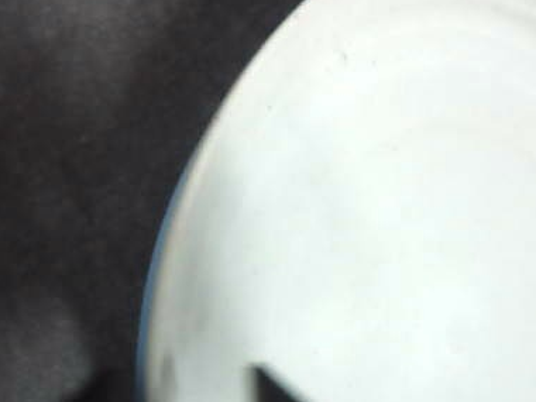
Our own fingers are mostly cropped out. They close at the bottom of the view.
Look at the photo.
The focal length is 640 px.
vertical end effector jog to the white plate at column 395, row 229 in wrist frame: Up by 10 millimeters.
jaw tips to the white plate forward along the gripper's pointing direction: 58 millimeters.
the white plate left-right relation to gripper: Right.
